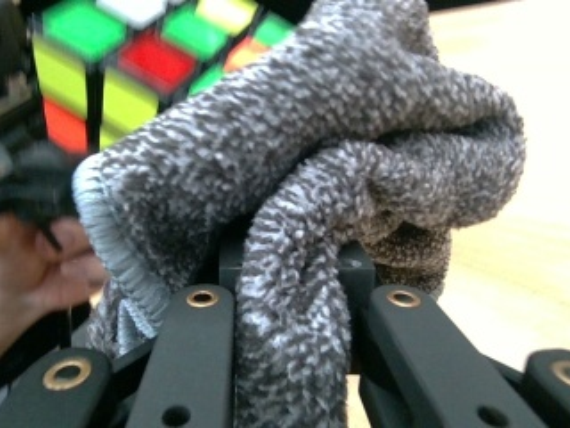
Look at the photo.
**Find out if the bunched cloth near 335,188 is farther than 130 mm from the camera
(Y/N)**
N

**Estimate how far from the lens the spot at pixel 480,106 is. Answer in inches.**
Approximately 3.7 in

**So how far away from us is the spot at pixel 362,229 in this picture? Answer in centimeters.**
Approximately 9.1 cm

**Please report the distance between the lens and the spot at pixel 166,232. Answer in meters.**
Approximately 0.077 m

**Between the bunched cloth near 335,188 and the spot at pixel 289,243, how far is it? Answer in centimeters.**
Approximately 1.5 cm

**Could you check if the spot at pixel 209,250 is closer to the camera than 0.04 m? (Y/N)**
N

